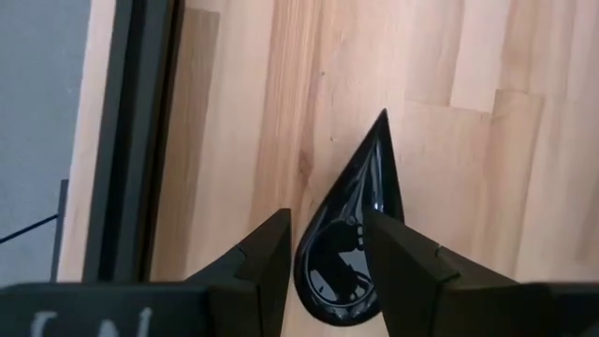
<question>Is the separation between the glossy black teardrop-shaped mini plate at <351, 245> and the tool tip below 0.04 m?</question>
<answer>yes</answer>
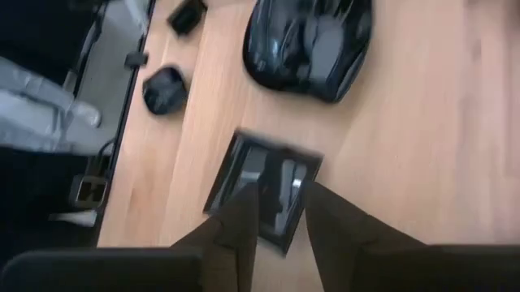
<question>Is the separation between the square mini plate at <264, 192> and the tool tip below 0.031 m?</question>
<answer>no</answer>
